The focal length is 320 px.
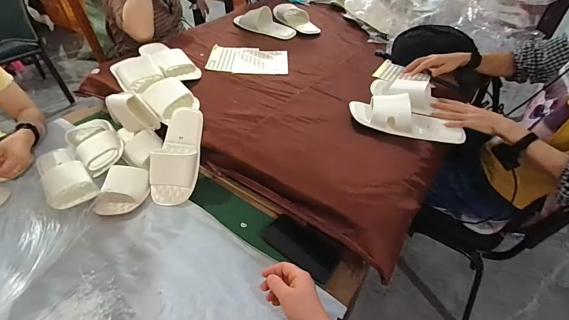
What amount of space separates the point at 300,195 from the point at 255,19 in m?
0.81

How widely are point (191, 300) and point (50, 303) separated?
0.25 metres

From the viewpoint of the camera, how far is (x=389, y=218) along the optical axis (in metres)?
0.59

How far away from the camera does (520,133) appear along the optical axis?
2.437 feet

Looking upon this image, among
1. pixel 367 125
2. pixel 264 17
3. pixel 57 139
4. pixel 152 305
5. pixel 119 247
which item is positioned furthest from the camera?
pixel 264 17

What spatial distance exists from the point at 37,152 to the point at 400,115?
95.2 cm

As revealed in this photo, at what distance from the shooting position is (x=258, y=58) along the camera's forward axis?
106.6 centimetres

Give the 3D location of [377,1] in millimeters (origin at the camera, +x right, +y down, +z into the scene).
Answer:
(348, -594, 1204)

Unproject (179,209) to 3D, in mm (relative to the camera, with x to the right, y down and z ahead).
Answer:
(-237, 112, 728)

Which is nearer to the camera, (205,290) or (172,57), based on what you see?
(205,290)

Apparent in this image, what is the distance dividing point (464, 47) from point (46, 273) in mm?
1207

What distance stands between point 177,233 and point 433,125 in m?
0.65

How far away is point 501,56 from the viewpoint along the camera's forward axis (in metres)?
0.95

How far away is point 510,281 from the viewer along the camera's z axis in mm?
1244

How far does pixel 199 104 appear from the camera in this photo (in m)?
0.83

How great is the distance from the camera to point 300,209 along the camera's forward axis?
0.68 metres

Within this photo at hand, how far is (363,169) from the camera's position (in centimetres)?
66.7

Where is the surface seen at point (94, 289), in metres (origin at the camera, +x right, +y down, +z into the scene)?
(-0.342, 0.232, 0.580)

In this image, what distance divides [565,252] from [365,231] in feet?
4.48

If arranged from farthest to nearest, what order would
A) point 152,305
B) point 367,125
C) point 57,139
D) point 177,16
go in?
point 177,16
point 57,139
point 367,125
point 152,305

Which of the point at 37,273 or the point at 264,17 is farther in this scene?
the point at 264,17

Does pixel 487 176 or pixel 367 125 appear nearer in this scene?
pixel 367 125

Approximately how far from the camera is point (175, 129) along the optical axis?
0.78 metres
